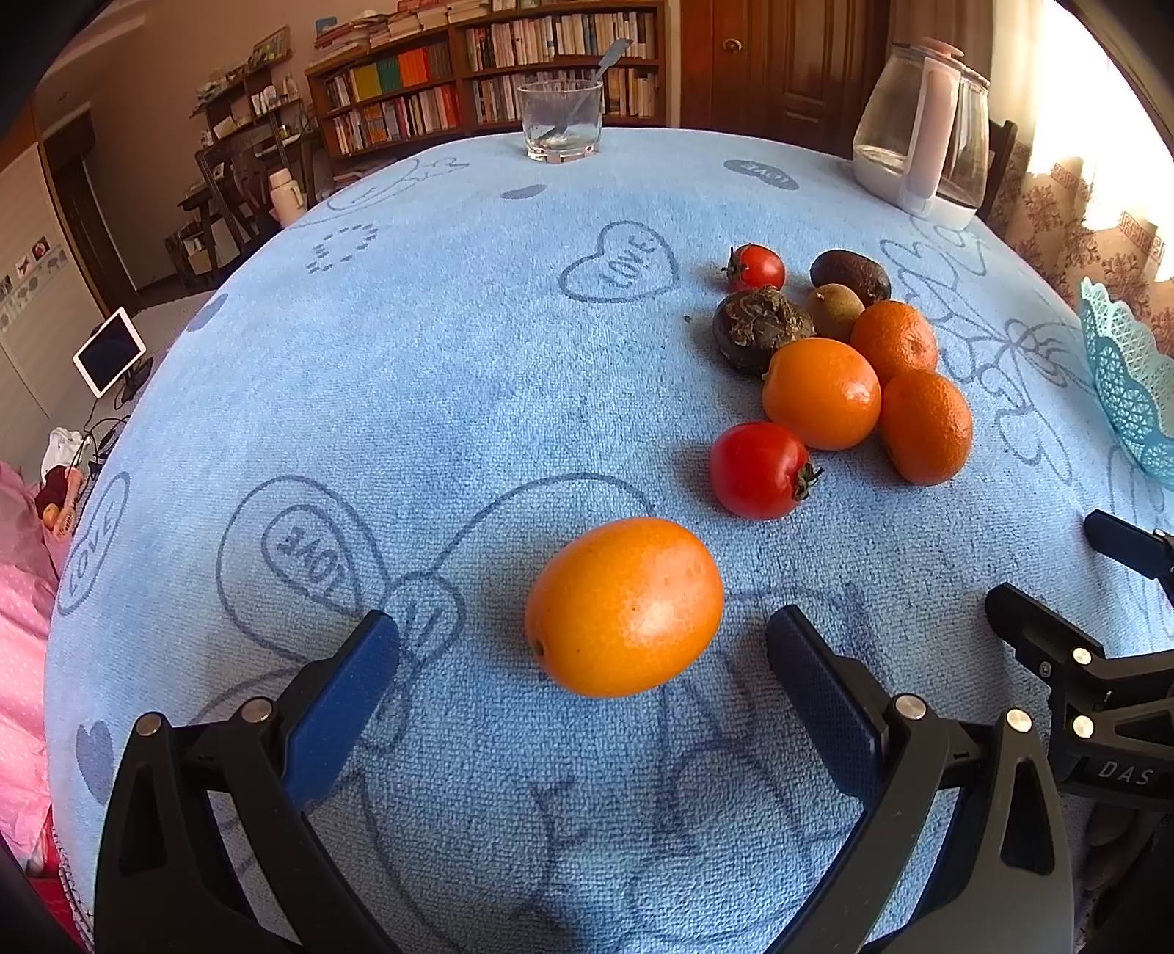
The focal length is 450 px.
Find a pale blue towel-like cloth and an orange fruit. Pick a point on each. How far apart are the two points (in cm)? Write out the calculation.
Pale blue towel-like cloth: at (462, 369), depth ≈ 16.6 cm
Orange fruit: at (625, 604), depth ≈ 8.3 cm
Offset in the image plane ≈ 8.6 cm
Depth offset = 16.6 − 8.3 = 8.3 cm
Straight-line distance = √(offset in the image plane² + depth offset²) = √(8.6² + 8.3²) = 12.0 cm
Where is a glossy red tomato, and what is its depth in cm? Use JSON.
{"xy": [760, 468], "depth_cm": 11.2}
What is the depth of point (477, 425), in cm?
14.9
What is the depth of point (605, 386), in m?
0.157
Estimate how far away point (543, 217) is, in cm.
23.9
